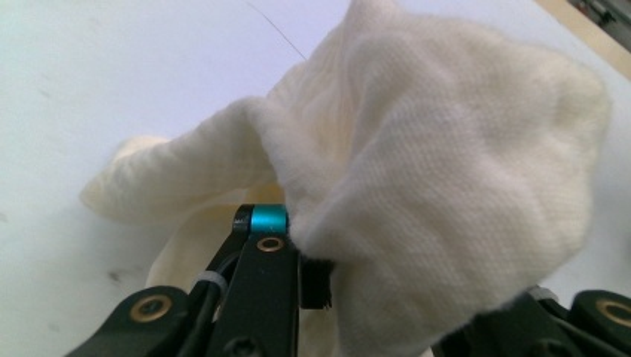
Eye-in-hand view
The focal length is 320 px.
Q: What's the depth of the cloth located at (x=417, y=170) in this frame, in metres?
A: 0.058 metres, roughly.
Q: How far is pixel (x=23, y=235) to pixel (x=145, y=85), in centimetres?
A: About 10.1 centimetres.
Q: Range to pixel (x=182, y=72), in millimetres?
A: It's about 206 millimetres away.
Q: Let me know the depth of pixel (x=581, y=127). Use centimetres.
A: Its depth is about 6.0 centimetres.
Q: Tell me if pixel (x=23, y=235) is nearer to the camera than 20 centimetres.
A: Yes
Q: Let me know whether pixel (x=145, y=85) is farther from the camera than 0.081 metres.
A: Yes
